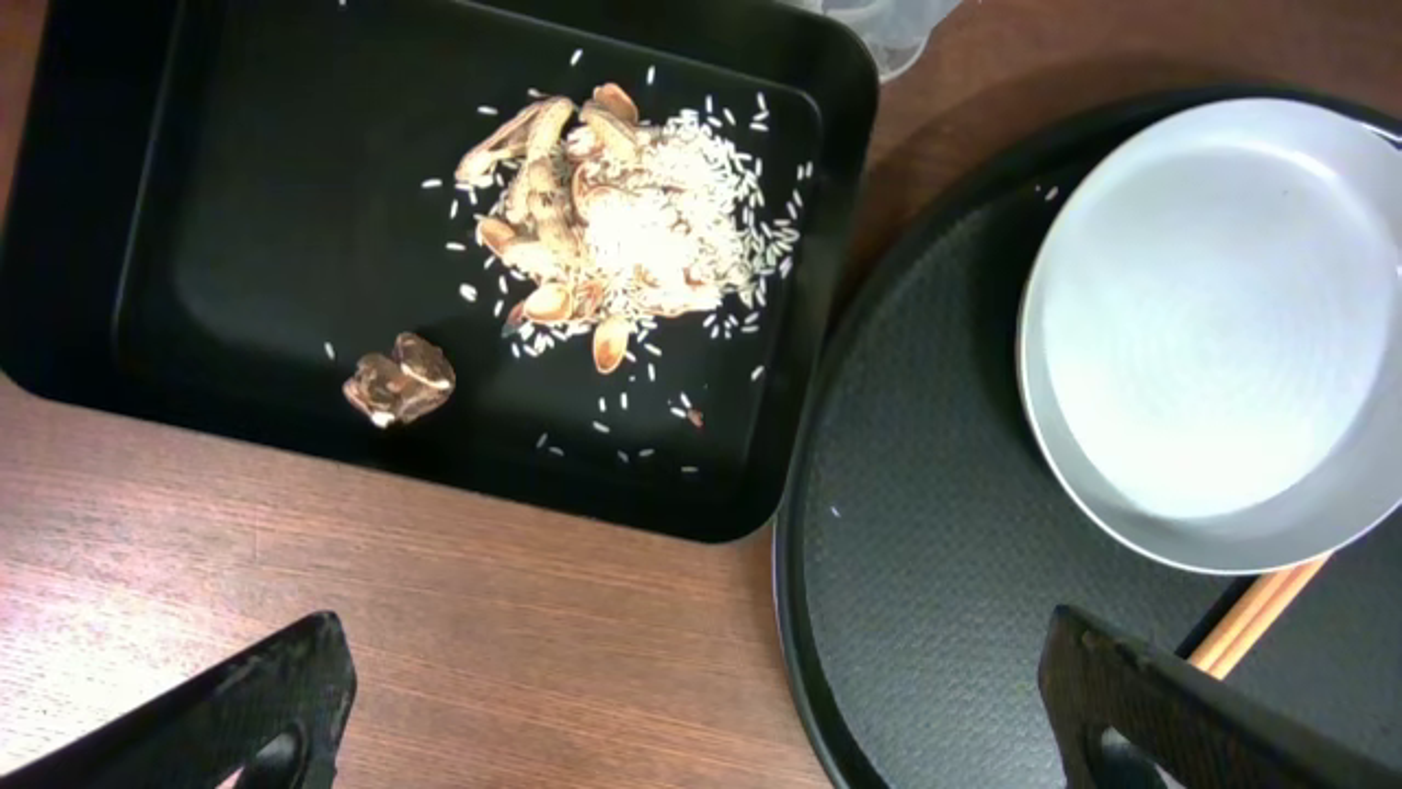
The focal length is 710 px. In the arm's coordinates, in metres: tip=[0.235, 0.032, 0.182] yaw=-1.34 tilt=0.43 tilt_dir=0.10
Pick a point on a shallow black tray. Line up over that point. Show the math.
Shallow black tray: at (132, 218)
Going straight down, the gripper lands at: (671, 469)
Error right in the picture ≈ -0.202 m
Error up in the picture ≈ 0.095 m
Picture right, in the arm's axes = (cos(yaw), sin(yaw)) = (cos(-1.34), sin(-1.34)) = (0.229, -0.973)
Picture up, in the arm's axes = (-sin(yaw), cos(yaw)) = (0.973, 0.229)
Move = error right · picture right + error up · picture up = -0.202 · (0.229, -0.973) + 0.095 · (0.973, 0.229) = (0.046, 0.218) m
New position = tip + move = (0.235, 0.032) + (0.046, 0.218) = (0.281, 0.250) m
Length of the move = √(0.046² + 0.218²) = 0.223 m
Lined up before the move (within 0.02 m)? 0.223 ≥ 0.02, so no
